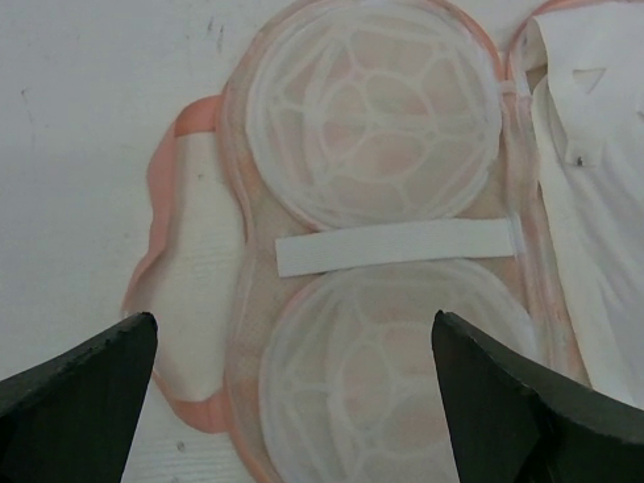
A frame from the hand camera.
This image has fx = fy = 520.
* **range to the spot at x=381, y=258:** 29.9 centimetres.
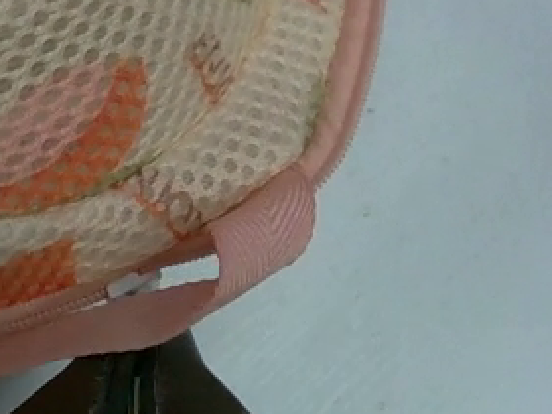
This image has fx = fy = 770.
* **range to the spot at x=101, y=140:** 10.3 centimetres.
